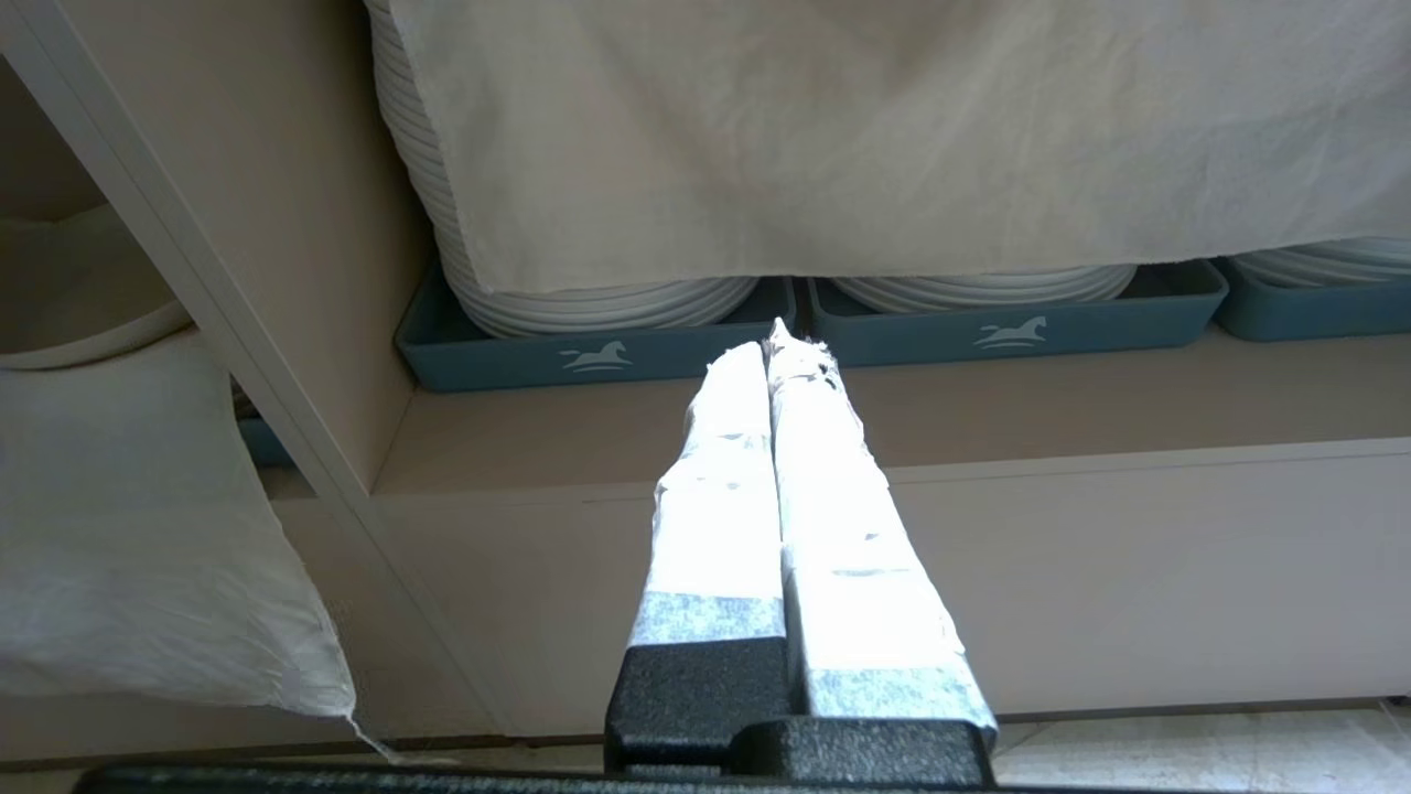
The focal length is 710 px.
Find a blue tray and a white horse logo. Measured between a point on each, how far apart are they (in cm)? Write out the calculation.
Blue tray: at (1159, 315), depth ≈ 42.7 cm
White horse logo: at (604, 360), depth ≈ 44.1 cm
Offset in the image plane ≈ 33.7 cm
Depth offset = 44.1 - 42.7 = 1.4 cm
Distance = √(offset in the image plane² + depth offset²) = √(33.7² + 1.4²) = 33.7 cm
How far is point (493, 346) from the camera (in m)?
0.434
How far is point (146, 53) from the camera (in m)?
0.265
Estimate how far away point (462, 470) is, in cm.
41.1
